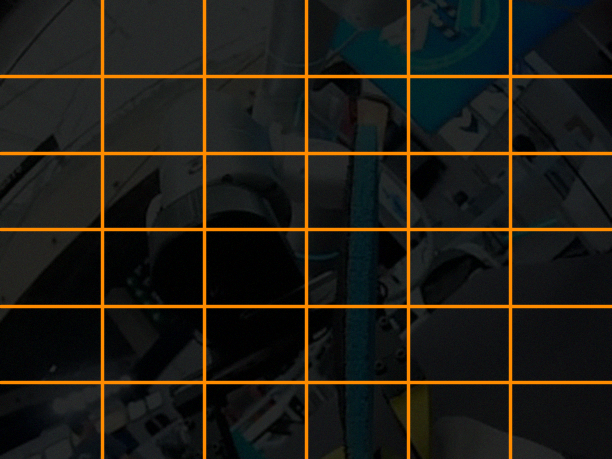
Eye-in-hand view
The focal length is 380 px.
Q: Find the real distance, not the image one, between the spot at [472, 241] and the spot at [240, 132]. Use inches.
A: Approximately 75.9 inches.
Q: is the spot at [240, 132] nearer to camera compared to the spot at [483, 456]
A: No.
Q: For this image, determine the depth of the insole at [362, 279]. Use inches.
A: Approximately 3.3 inches.
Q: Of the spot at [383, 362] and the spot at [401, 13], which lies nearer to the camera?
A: The spot at [383, 362].
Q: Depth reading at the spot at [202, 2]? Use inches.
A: Approximately 166.7 inches.
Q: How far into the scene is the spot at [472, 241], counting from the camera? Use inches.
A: Approximately 77.0 inches.
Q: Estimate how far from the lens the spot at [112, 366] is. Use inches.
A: Approximately 225.2 inches.
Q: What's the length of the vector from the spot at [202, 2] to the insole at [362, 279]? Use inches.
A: Approximately 211.7 inches.
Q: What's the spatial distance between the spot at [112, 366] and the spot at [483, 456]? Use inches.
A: Approximately 275.4 inches.
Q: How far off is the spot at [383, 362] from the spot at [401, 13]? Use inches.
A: Approximately 14.4 inches.
